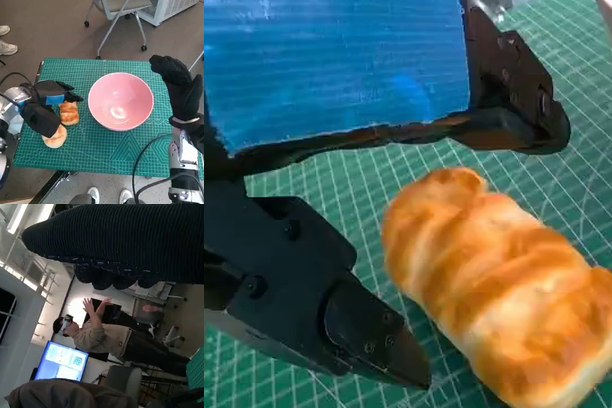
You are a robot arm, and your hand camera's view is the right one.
Operator: Quick sanity check: the spot at pixel [532, 220] more than 4 in out from the camera?
Robot: Yes.
Operator: What's the length of the vector from the spot at pixel [452, 202] to the bread roll at [507, 288]? Tell me briefly.
Robot: Just about 2.0 in.
Operator: does the bread roll at [507, 288] sit closer to the lens than the spot at pixel [323, 4] does
Robot: No.
Operator: Where along the depth axis is the spot at pixel [452, 202], counting from the camera? Answer in a sentence.
Robot: I'd say 7.4 in.
Operator: How far back from the lens is the spot at pixel [274, 181]? Tell me briefly.
Robot: 12.7 in.
Operator: Distance from the spot at pixel [427, 398] to the spot at pixel [274, 181]? Tell me briefly.
Robot: About 7.8 in.
Operator: depth check: the spot at pixel [427, 398] vs the spot at pixel [481, 345], which is farther
Answer in a sentence.
Robot: The spot at pixel [427, 398] lies farther out.
